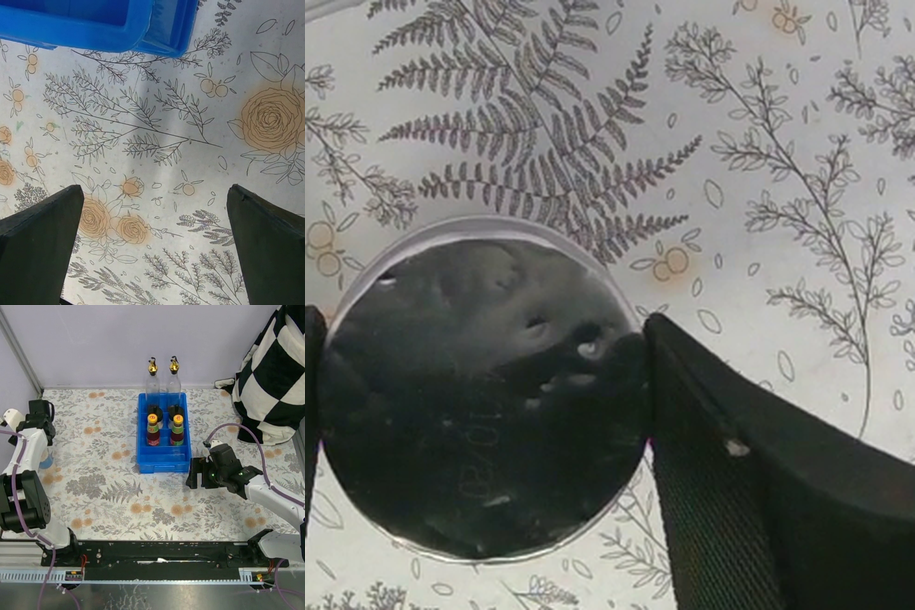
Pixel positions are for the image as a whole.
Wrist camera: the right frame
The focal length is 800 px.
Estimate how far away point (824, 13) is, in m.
0.280
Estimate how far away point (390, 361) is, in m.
0.129
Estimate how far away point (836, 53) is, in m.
0.281
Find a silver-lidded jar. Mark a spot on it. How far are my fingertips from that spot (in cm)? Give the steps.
Where the fingertips would meet: pixel (490, 327), depth ≈ 14.9 cm
Silver-lidded jar: pixel (484, 423), depth ≈ 13.0 cm
Ahead = object depth − fingertip depth = 13.0 − 14.9 = -1.9 cm
Right of the fingertips ≈ -0.1 cm
Down from the fingertips ≈ 1.3 cm
Total distance = √(ahead² + right² + down²) = √((-1.9)² + (-0.1)² + 1.3²) = 2.3 cm
